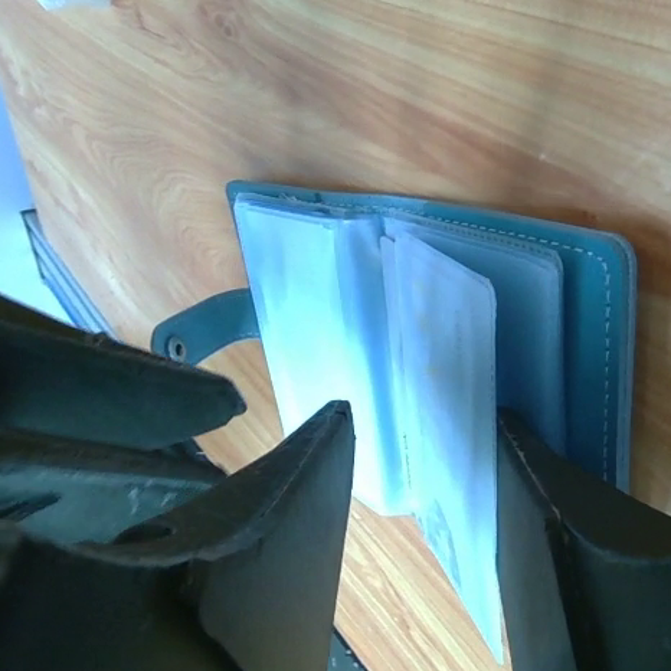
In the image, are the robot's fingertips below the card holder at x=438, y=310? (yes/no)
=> Yes
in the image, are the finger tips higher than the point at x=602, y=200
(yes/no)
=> No
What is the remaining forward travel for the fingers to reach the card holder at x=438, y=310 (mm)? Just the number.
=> 16
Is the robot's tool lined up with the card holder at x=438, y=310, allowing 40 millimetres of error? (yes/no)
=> Yes
